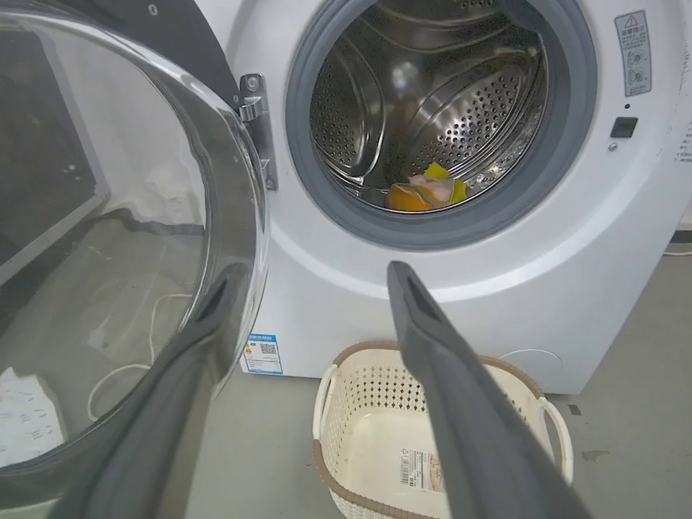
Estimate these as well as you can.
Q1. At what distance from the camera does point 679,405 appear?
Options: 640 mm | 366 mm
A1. 640 mm

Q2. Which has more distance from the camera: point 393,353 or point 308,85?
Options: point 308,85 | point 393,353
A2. point 393,353

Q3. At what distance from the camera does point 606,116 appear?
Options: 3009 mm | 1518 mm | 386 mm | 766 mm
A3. 386 mm

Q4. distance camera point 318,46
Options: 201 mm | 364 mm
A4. 364 mm

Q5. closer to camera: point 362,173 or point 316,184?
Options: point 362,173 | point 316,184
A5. point 316,184

